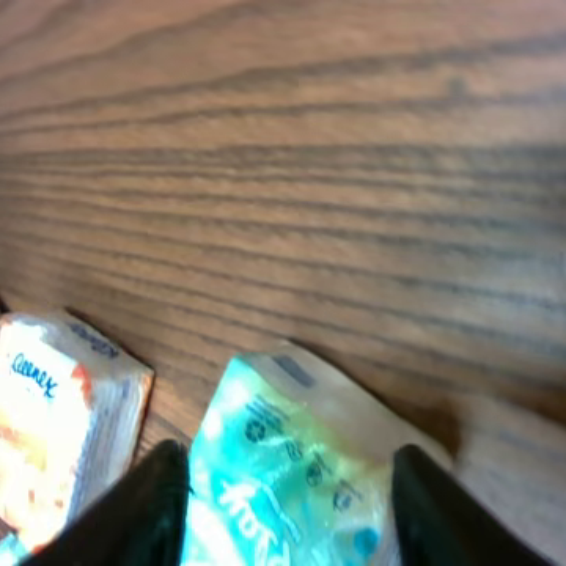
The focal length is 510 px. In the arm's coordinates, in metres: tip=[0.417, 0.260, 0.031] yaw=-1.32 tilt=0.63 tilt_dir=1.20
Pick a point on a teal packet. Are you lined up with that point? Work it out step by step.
Teal packet: pixel (301, 439)
Going straight down, the gripper lands at: (329, 441)
Offset right in the image ~ -0.006 m
Offset up in the image ~ 0.000 m
Image right, in the arm's axes = (cos(yaw), sin(yaw)) = (cos(-1.32), sin(-1.32)) = (0.248, -0.969)
Image up, in the arm's axes = (-sin(yaw), cos(yaw)) = (0.969, 0.248)
Move = offset right * image right + offset up * image up = -0.006 * (0.248, -0.969) + 0.000 * (0.969, 0.248) = (-0.001, 0.006) m
Target = tip + move = (0.417, 0.260) + (-0.001, 0.006) = (0.416, 0.266) m
Distance to move = sqrt((-0.001)**2 + 0.006**2) = 0.006 m
Lined up (within 0.02 m)? 0.006 < 0.02, so yes
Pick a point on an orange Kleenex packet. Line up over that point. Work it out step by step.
Orange Kleenex packet: pixel (69, 385)
Going straight down, the gripper lands at: (329, 441)
Offset right in the image ~ -0.088 m
Offset up in the image ~ -0.002 m
Image right, in the arm's axes = (cos(yaw), sin(yaw)) = (cos(-1.32), sin(-1.32)) = (0.248, -0.969)
Image up, in the arm's axes = (-sin(yaw), cos(yaw)) = (0.969, 0.248)
Move = offset right * image right + offset up * image up = -0.088 * (0.248, -0.969) + (-0.002) * (0.969, 0.248) = (-0.024, 0.085) m
Target = tip + move = (0.417, 0.260) + (-0.024, 0.085) = (0.393, 0.345) m
Distance to move = sqrt((-0.024)**2 + 0.085**2) = 0.088 m
Lined up already (within 0.02 m)? 0.088 >= 0.02, so no
